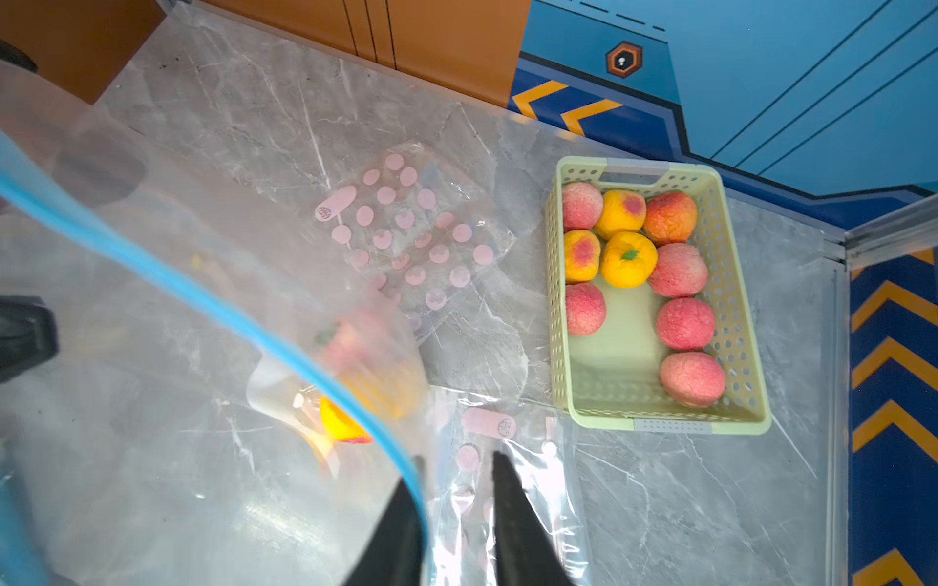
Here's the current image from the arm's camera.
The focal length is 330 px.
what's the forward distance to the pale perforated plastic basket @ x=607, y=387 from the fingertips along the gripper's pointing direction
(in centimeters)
25.6 centimeters

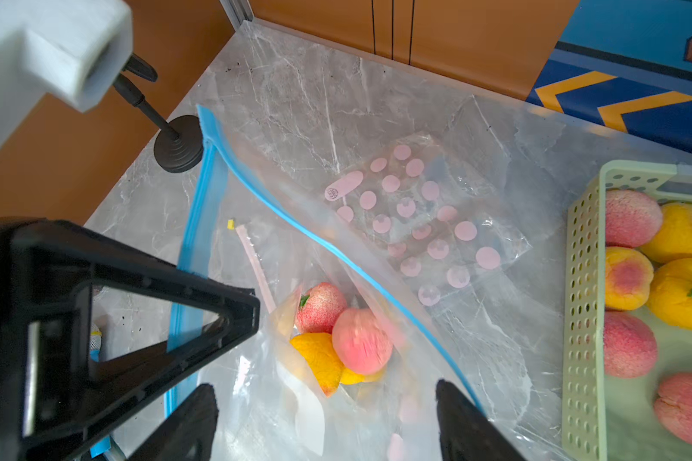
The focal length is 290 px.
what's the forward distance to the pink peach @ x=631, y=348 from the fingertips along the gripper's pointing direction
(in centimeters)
13.6 centimeters

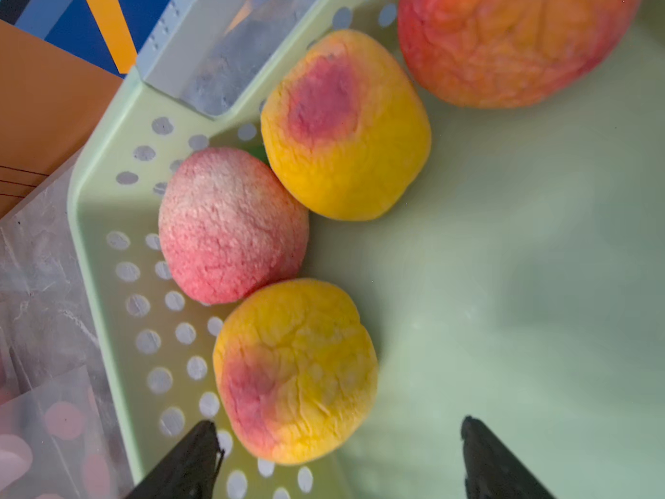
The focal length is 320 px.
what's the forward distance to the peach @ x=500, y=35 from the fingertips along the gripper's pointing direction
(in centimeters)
4.3 centimeters

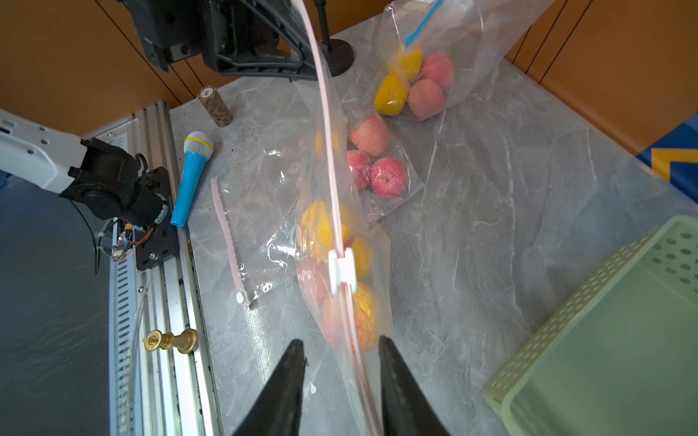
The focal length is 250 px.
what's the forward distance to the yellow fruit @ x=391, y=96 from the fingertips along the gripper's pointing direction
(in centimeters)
42.6 centimeters

